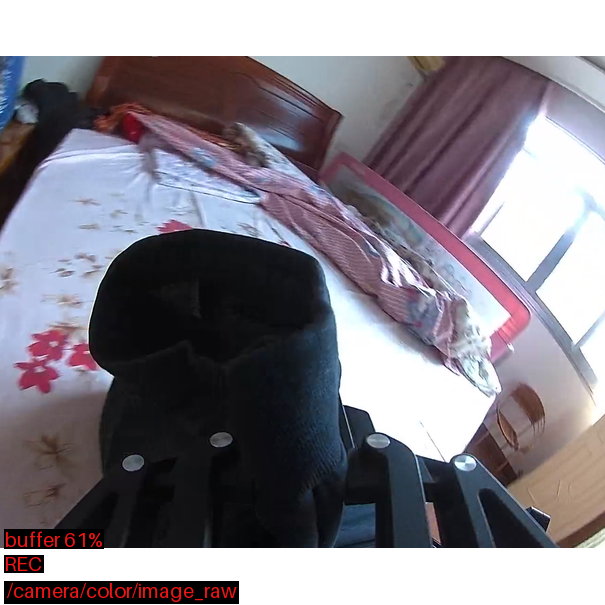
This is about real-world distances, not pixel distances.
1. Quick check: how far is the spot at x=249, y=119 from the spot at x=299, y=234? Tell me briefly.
3.9 feet or so.
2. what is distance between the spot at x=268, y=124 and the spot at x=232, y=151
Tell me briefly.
Close to 2.0 feet.
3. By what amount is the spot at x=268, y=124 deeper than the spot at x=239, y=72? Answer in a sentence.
My estimate is 1.3 feet.
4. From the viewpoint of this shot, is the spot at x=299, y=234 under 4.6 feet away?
yes
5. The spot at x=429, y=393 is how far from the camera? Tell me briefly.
Roughly 2.5 feet from the viewpoint.
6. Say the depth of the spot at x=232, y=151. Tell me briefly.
Roughly 4.5 feet.
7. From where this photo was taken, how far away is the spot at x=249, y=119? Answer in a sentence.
Its depth is about 5.4 feet.
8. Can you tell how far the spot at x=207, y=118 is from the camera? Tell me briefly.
Around 4.9 feet.
